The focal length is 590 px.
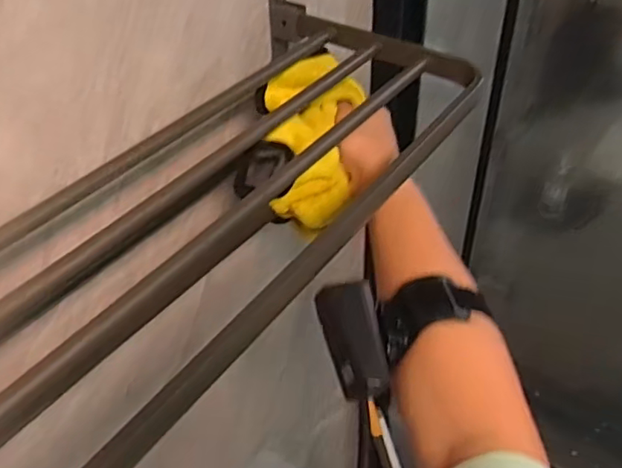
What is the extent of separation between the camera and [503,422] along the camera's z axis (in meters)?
0.32

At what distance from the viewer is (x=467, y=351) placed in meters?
0.34

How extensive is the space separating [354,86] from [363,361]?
0.779 feet

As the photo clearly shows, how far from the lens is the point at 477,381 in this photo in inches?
13.11

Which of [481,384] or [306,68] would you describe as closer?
[481,384]

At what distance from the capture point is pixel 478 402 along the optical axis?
0.33 metres

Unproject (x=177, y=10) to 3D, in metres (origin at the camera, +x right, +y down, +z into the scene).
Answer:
(-0.097, -0.163, 0.428)

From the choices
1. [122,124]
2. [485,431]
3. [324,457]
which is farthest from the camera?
[324,457]

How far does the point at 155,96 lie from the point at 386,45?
187 millimetres

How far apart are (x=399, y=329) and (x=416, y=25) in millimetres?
456

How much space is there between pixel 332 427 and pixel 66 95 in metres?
1.07

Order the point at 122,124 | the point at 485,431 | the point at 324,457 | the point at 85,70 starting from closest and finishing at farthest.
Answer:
1. the point at 485,431
2. the point at 85,70
3. the point at 122,124
4. the point at 324,457

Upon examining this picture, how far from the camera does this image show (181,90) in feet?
1.50

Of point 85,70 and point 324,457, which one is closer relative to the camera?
point 85,70

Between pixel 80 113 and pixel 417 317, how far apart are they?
25.9cm

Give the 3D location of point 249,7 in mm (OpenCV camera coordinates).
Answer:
(-51, -189, 489)

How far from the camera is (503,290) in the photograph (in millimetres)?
1561

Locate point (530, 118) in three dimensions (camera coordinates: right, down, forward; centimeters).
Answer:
(45.2, -23.7, 121.2)

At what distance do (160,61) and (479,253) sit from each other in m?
1.38

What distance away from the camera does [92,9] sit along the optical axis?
375 mm

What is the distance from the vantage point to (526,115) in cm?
121.3

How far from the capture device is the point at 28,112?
1.190 feet
